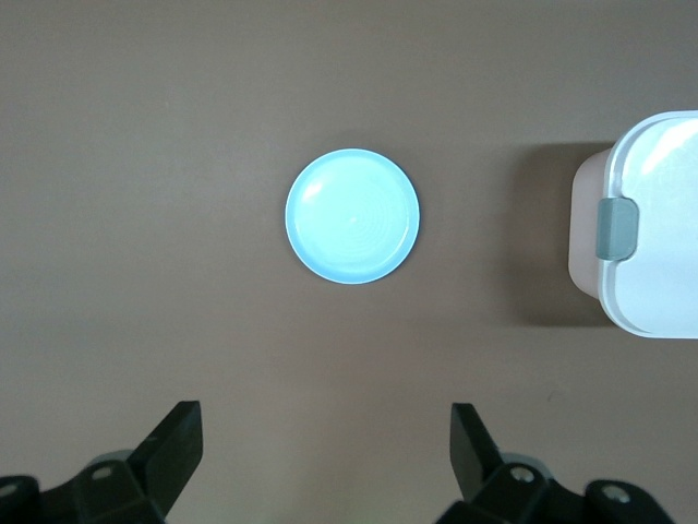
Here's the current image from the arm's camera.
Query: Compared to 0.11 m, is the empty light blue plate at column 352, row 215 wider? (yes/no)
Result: yes
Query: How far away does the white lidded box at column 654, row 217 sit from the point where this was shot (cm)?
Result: 43.7 cm
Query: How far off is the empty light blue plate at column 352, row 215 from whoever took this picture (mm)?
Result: 598 mm
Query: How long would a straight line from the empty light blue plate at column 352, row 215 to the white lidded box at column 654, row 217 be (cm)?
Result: 35.4 cm
